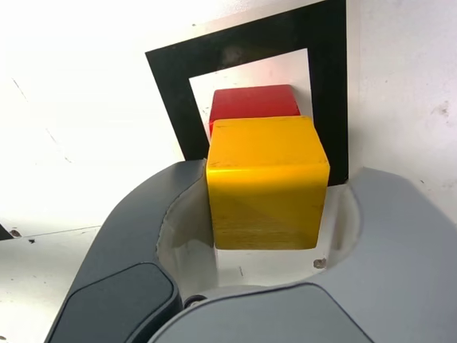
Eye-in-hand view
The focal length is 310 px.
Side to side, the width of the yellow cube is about 3.8 centimetres.
